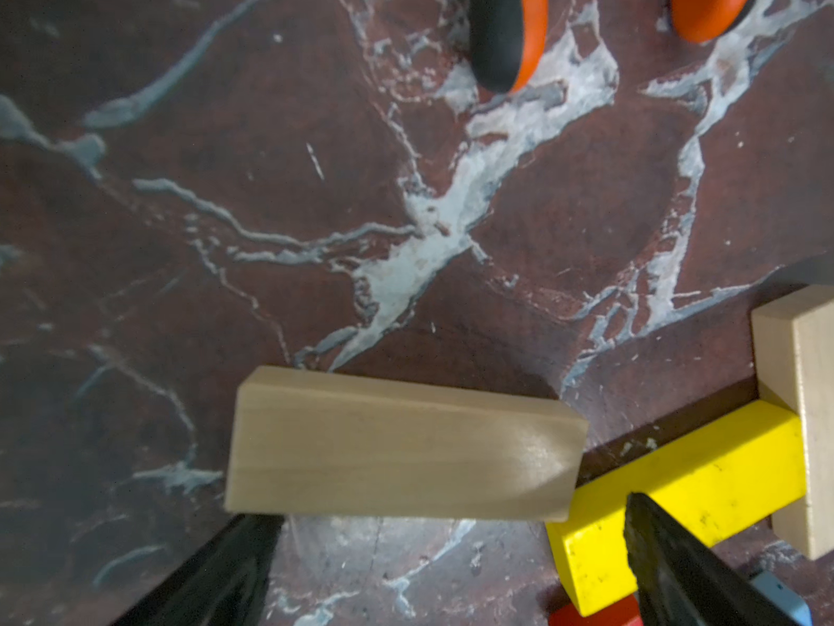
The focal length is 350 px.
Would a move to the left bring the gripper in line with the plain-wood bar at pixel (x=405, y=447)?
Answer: Yes.
